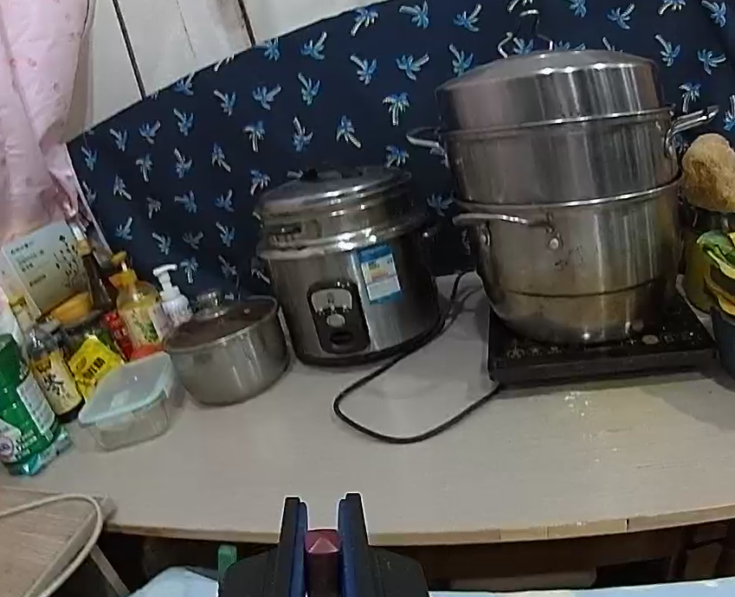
* **the spot at pixel column 203, row 548 or the spot at pixel column 261, row 303 nearer camera:** The spot at pixel column 203, row 548
* **camera distance difference the spot at pixel column 221, row 281 vs the spot at pixel column 714, row 317:** 62.9 centimeters
* **distance camera to the spot at pixel column 104, row 415:** 68.5 centimeters
* **camera-to-spot at pixel column 650, row 232 distance:** 53.3 centimeters
